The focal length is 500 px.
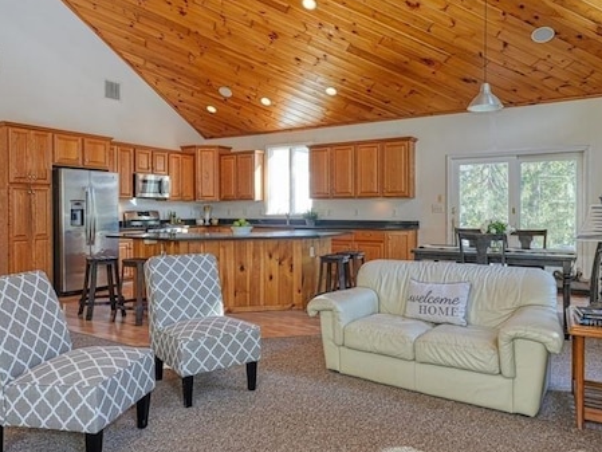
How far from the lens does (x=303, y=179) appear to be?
9.25 m

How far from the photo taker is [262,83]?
7.87 metres

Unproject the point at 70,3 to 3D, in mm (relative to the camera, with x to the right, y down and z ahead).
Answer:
(-3514, -3391, 7531)

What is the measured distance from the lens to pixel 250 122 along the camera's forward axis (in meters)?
9.24

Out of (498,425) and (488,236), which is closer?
(498,425)

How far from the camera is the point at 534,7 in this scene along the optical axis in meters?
5.11

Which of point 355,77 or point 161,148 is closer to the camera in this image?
point 355,77

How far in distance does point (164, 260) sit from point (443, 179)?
17.5 feet

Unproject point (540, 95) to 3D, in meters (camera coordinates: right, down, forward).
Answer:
(3.24, -1.76, 6.77)

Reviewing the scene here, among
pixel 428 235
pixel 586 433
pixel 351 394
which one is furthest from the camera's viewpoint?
pixel 428 235

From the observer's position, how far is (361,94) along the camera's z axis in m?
7.61

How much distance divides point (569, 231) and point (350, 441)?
555cm

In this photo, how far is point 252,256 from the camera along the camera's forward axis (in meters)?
5.76

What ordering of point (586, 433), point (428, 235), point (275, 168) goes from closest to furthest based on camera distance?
point (586, 433), point (428, 235), point (275, 168)

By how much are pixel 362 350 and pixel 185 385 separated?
47.1 inches

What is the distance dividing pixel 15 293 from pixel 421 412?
7.68ft

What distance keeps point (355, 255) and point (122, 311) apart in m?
2.77

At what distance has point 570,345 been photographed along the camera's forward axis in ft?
14.3

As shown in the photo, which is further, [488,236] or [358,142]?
[358,142]

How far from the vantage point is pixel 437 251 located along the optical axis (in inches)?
214

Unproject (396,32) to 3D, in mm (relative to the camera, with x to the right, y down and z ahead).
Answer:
(1145, -2326, 6007)

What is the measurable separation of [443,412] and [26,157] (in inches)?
236

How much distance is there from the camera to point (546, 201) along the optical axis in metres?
6.97
